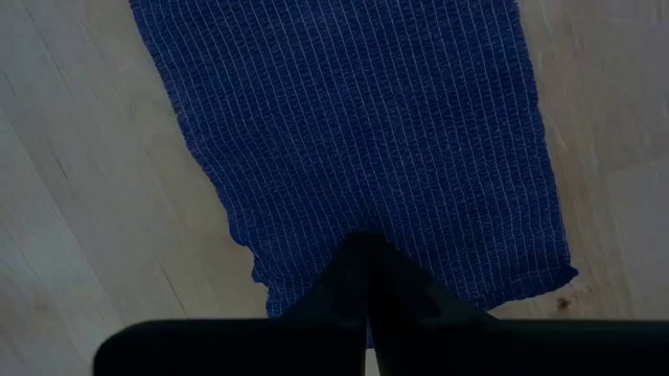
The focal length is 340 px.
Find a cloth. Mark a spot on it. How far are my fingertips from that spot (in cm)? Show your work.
Where the fingertips would meet: at (371, 248), depth ~ 10.9 cm
Cloth: at (353, 102), depth ~ 9.0 cm
Forward = object depth - fingertip depth = 9.0 - 10.9 = -1.9 cm
Right of the fingertips ~ -0.6 cm
Down from the fingertips ~ -4.2 cm
Distance = sqrt(forward**2 + right**2 + down**2) = sqrt((-1.9)**2 + (-0.6)**2 + (-4.2)**2) = 4.6 cm
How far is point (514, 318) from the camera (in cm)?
10.7
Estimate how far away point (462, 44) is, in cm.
8.7
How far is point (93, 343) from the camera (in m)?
0.129
